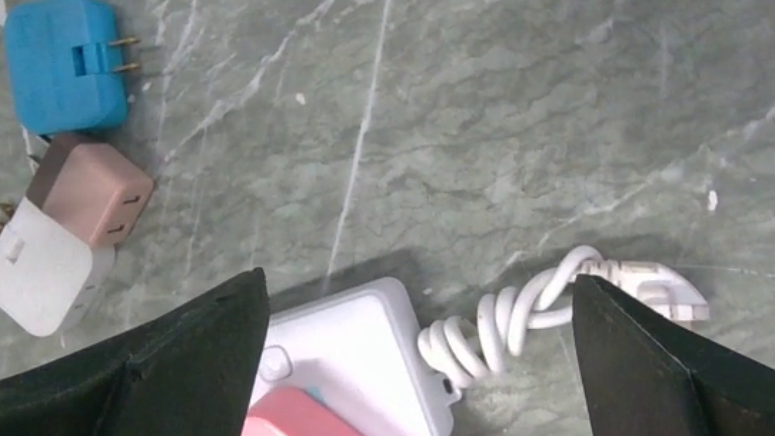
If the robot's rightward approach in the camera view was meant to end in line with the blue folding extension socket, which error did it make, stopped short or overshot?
overshot
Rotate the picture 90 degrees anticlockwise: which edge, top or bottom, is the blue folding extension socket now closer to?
bottom
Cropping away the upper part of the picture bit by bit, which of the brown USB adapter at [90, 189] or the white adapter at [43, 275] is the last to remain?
the white adapter
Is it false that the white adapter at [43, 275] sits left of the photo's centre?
no
